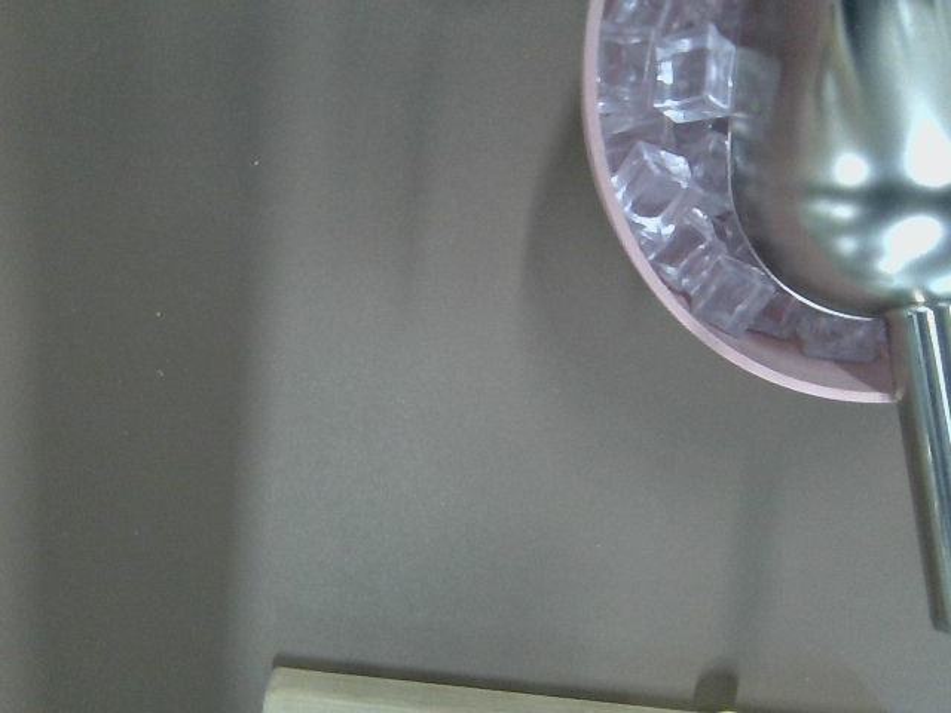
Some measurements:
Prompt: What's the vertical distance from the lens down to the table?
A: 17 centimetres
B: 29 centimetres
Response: B

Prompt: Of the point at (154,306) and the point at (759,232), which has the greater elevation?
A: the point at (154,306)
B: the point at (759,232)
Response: B

